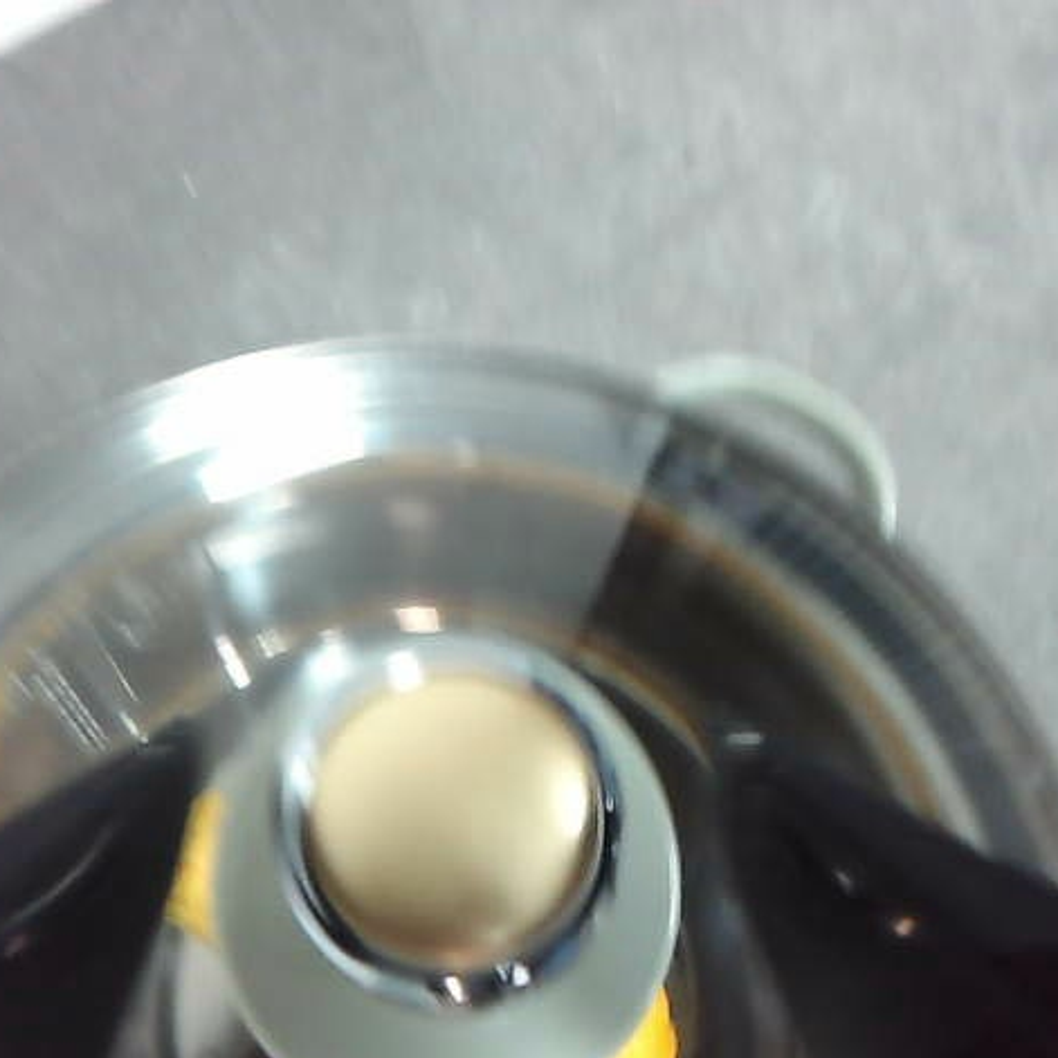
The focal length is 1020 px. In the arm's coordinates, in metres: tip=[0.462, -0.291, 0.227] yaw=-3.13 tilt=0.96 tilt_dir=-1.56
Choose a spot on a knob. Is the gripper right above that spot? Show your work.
Knob: at (454, 821)
Going straight down, the gripper lands at: (452, 756)
Gap right in the picture: about 0.000 m
Gap up in the picture: about -0.009 m
Picture right, in the arm's axes = (cos(yaw), sin(yaw)) = (cos(-3.13), sin(-3.13)) = (-1.000, -0.012)
Picture up, in the arm's axes = (-sin(yaw), cos(yaw)) = (0.012, -1.000)
Move = gap right * picture right + gap up * picture up = 0.000 * (-1.000, -0.012) + (-0.009) * (0.012, -1.000) = (0.000, 0.009) m
New position = tip + move = (0.462, -0.291) + (0.000, 0.009) = (0.462, -0.282) m
Length of the move = sqrt(0.000^2 + 0.009^2) = 0.009 m
Lined up (within 0.02 m)? 0.009 < 0.02, so yes
